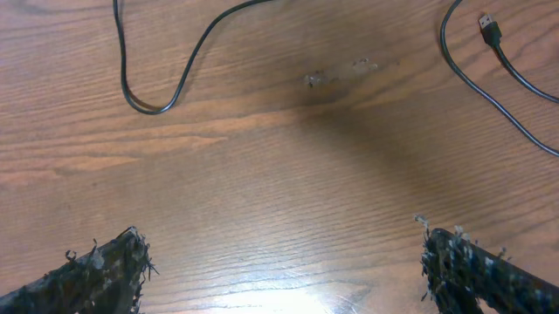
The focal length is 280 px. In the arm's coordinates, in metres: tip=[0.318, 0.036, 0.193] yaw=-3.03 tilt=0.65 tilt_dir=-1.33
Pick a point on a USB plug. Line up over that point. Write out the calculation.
USB plug: at (489, 25)
Spot straight below the gripper: (296, 231)
Offset right in the picture ~ 0.207 m
Offset up in the picture ~ 0.213 m
Picture right, in the arm's axes = (cos(yaw), sin(yaw)) = (cos(-3.03), sin(-3.03)) = (-0.994, -0.111)
Picture up, in the arm's axes = (-sin(yaw), cos(yaw)) = (0.111, -0.994)
Move = offset right * picture right + offset up * picture up = 0.207 * (-0.994, -0.111) + 0.213 * (0.111, -0.994) = (-0.182, -0.235) m
Goal = tip + move = (0.318, 0.036) + (-0.182, -0.235) = (0.136, -0.199) m
Distance to move = sqrt((-0.182)**2 + (-0.235)**2) = 0.297 m
Lined up to begin with (within 0.02 m)? 0.297 >= 0.02, so no
